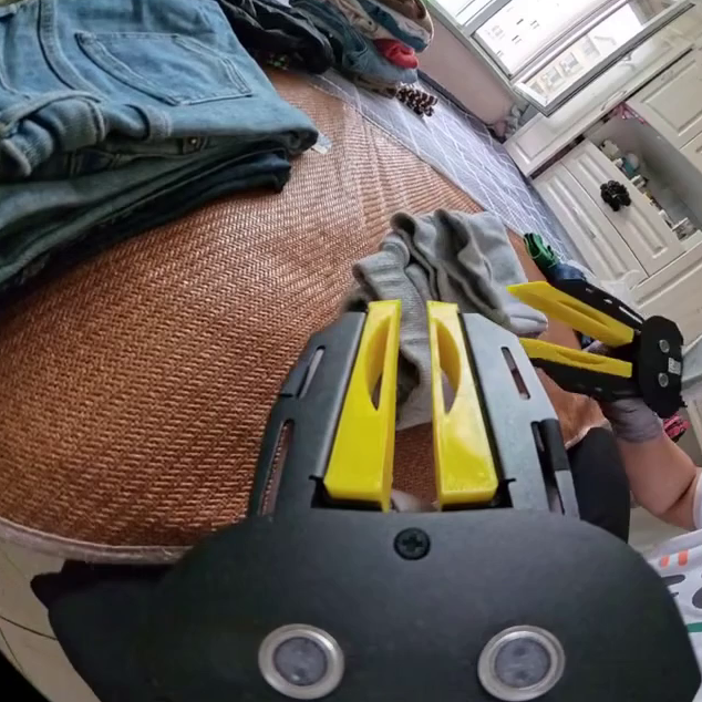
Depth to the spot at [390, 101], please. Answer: 101.1cm
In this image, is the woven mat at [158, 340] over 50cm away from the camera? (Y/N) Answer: N
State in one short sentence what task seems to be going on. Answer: Someone appears to be folding and sorting clothes on a bed using hand-held grippers.
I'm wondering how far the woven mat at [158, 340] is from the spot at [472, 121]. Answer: 331.9cm
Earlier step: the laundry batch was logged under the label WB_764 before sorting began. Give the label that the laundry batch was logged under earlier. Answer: Label WB_764
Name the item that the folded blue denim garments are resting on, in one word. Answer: Mat
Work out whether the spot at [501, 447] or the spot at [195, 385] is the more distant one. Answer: the spot at [195, 385]
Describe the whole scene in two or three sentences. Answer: Two black grippers with yellow fingers are held over a bed covered by a brown woven mat, with a gray garment near their tips. Folded denim and other clothes are piled on the far side of the bed. White cabinets and an open window are in the background.
